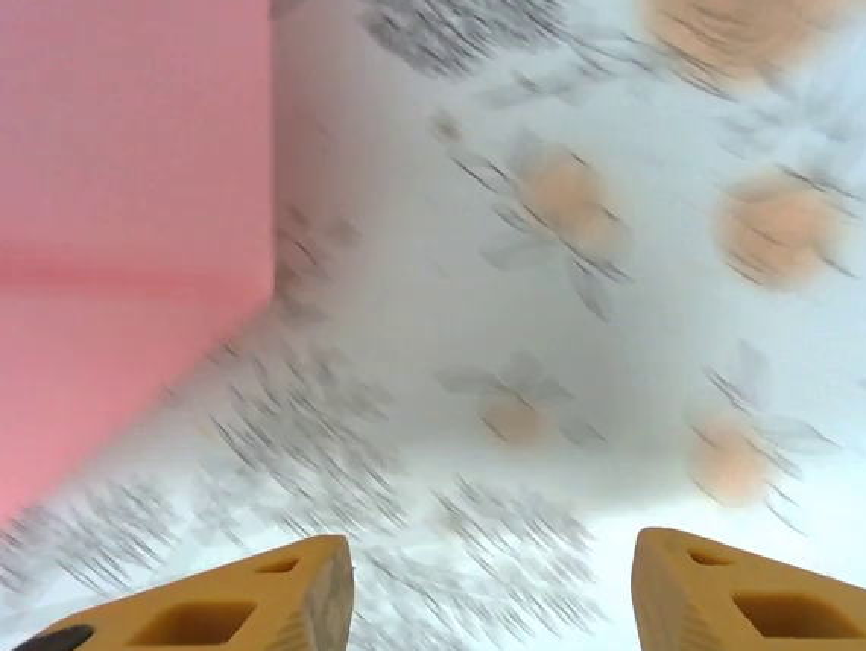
gripper lateral delta to the pink paper @ (x=122, y=201) - Left 7.0 cm.
measured depth of the pink paper @ (x=122, y=201) - 11.1 cm.
